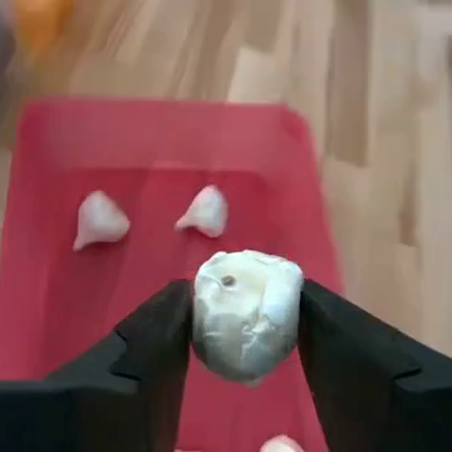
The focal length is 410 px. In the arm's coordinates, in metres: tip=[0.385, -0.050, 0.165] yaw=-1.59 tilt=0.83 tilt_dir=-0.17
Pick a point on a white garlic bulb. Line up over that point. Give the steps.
White garlic bulb: at (247, 284)
Spot straight below the gripper: (247, 300)
Gap right in the picture ≈ -0.004 m
Gap up in the picture ≈ 0.000 m
Picture right, in the arm's axes = (cos(yaw), sin(yaw)) = (cos(-1.59), sin(-1.59)) = (-0.019, -1.000)
Picture up, in the arm's axes = (-sin(yaw), cos(yaw)) = (1.000, -0.019)
Move = gap right × picture right + gap up × picture up = -0.004 × (-0.019, -1.000) + 0.000 × (1.000, -0.019) = (0.000, 0.004) m
Goal = tip + move = (0.385, -0.050) + (0.000, 0.004) = (0.385, -0.046) m
Distance to move = √(0.000² + 0.004²) = 0.004 m
Lined up already (within 0.02 m)? 0.004 < 0.02, so yes
